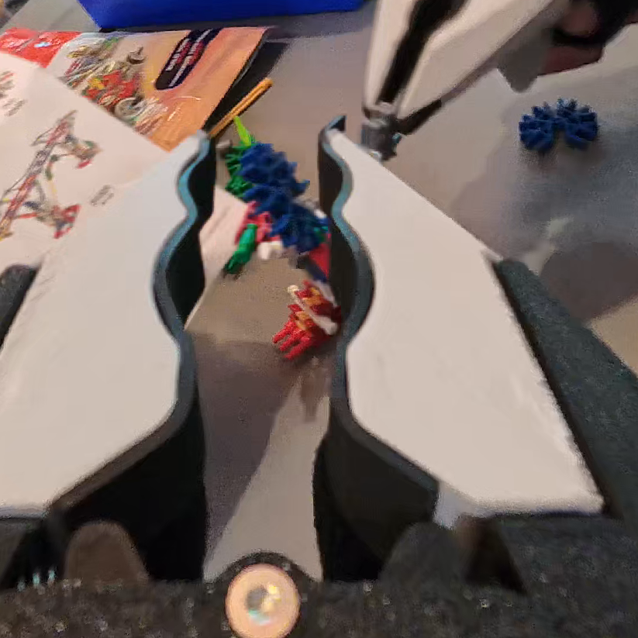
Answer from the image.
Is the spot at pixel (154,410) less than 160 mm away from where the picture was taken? yes
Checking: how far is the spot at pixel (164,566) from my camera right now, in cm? roughly 26 cm
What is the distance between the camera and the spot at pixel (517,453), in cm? roughly 7 cm
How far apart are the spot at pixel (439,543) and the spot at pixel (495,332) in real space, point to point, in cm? roughly 3 cm
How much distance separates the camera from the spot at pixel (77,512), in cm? roughly 7 cm
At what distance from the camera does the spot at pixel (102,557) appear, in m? roughly 0.06 m
